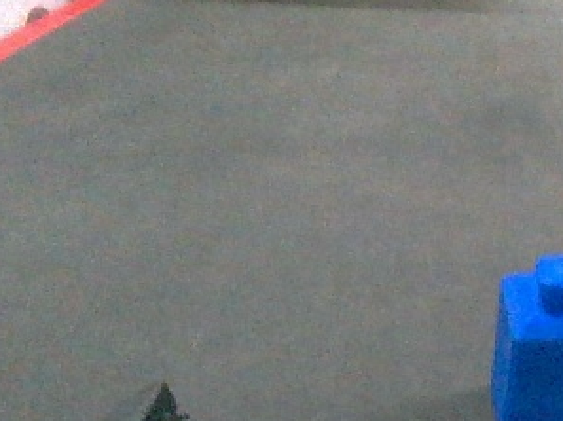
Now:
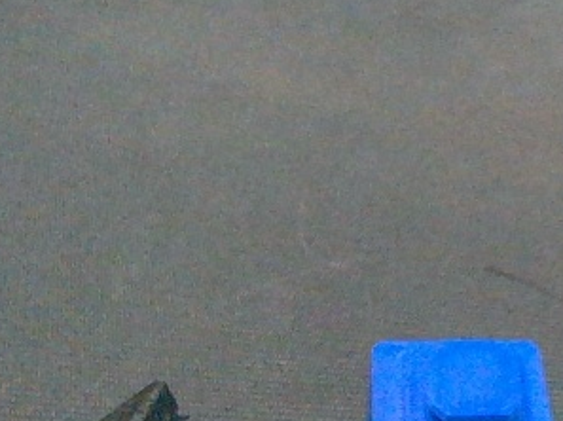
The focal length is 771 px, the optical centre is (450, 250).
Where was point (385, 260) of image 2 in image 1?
[489, 287]
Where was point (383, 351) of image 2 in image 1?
[509, 276]
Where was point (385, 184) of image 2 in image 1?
[483, 247]
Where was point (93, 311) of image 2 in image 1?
[304, 316]
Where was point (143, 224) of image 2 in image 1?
[326, 271]
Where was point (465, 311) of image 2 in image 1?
hidden
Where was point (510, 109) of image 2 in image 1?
out of view
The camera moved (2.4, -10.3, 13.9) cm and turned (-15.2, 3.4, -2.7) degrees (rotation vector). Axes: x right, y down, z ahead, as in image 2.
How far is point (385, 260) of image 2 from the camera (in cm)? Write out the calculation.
Match in image 1: (489, 287)
Lens distortion: small
With the camera's turn undone = (489, 287) rotated by (15.2, -3.4, 2.7) degrees = (446, 81)
Disparity in y = 81 - 260 = -179 px
Pixels from centre = 81 - 250 = -169 px
Depth = (focal length · move down - pixels from centre · move ahead) / disparity = (771 · (-10.3) - (-169) · 13.9) / (-179) = (-7941.3 - (-2349.1)) / (-179) = -5592.2 / (-179) = 31.2 cm
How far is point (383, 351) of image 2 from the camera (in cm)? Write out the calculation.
Match in image 1: (509, 276)
Lens distortion: small
With the camera's turn undone = (509, 276) rotated by (15.2, -3.4, 2.7) degrees = (467, 70)
Disparity in y = 70 - 351 = -281 px
Pixels from centre = 70 - 250 = -180 px
Depth = (focal length · move down - pixels from centre · move ahead) / disparity = (771 · (-10.3) - (-180) · 13.9) / (-281) = (-7941.3 - (-2502)) / (-281) = -5439.3 / (-281) = 19.4 cm
